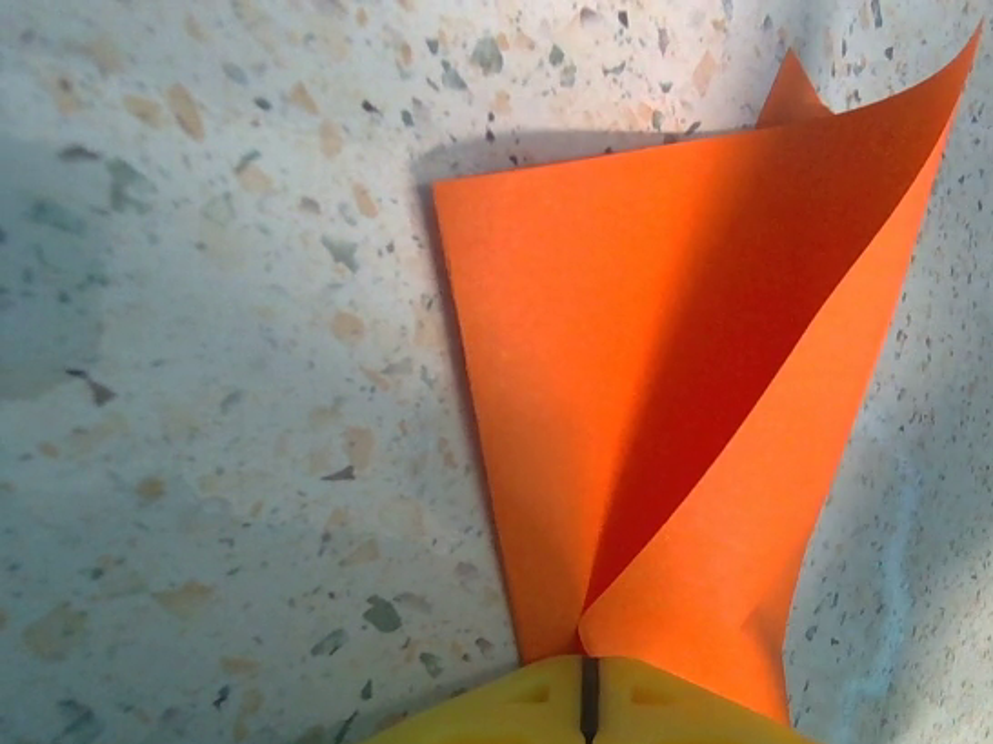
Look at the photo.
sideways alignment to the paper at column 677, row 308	right by 11 mm
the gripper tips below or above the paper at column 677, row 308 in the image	below
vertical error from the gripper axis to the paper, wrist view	up by 46 mm
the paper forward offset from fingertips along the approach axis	21 mm
